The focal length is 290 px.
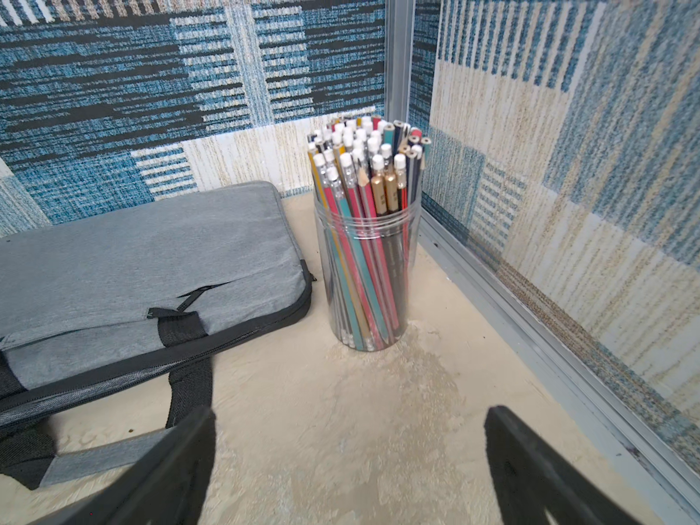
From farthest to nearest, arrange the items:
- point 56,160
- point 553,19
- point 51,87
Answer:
point 56,160
point 51,87
point 553,19

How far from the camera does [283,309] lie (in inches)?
11.70

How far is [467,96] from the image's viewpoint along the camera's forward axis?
0.379 meters

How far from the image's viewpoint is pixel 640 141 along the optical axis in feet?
0.745

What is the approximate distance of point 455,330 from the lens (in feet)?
1.006

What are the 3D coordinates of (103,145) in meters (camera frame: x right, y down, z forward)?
(-0.350, -0.155, 0.419)

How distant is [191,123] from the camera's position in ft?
1.446

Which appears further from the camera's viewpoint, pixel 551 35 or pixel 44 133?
pixel 44 133

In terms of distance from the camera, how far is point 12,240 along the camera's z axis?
0.417m

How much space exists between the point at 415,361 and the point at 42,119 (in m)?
0.540

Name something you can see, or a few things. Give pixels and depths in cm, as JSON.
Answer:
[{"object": "pencil jar", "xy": [366, 272], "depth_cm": 23.4}]

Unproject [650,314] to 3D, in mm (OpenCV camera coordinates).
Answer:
(259, 42, 253)

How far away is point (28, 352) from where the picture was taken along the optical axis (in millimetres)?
259

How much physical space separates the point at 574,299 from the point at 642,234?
0.307 feet

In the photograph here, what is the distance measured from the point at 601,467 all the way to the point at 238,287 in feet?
1.159

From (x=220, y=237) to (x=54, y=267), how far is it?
7.77 inches

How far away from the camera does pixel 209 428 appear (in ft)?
0.294

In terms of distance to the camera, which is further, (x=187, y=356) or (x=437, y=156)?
(x=437, y=156)
